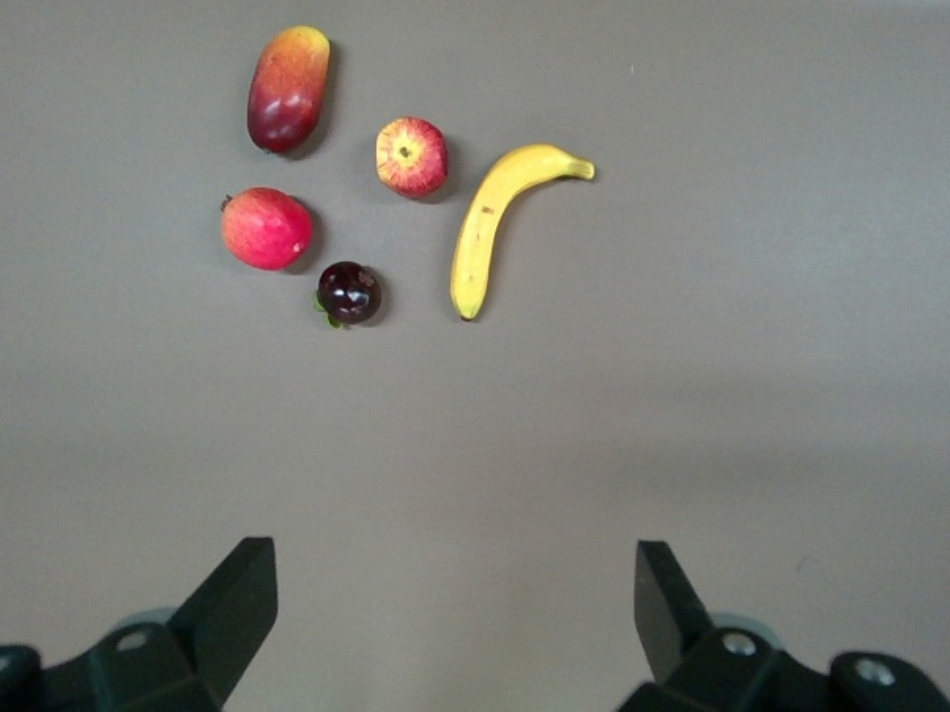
Relative to where the hand is now, is the apple seen at (413,164) left or right?
left

How far away along the pointing direction is the dark red round fruit seen at (347,287) from the gripper fingertips, in inches? Number only.
16.3

Estimate how much forward motion is left before the fingertips draw level with the apple seen at (413,164). Report lengths in inches. Number only.
15.8

How far across, left or right, is the dark red round fruit seen at (347,287) from the jaws, in inches?
5.0 left

